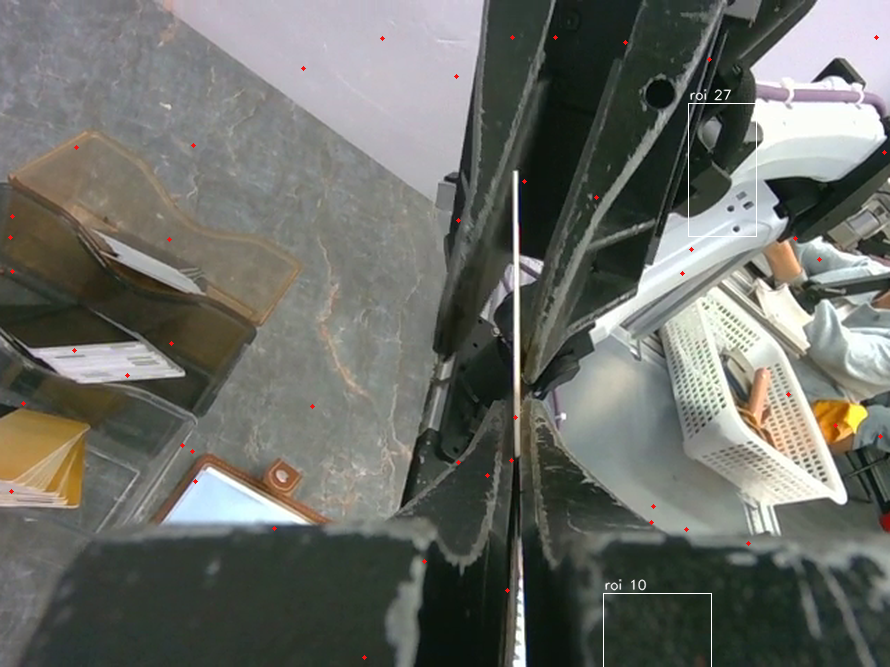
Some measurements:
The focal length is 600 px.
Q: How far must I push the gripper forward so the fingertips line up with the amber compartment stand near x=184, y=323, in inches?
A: 7.0 inches
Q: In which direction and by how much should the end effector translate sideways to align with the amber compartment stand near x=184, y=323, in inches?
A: 8.8 inches left
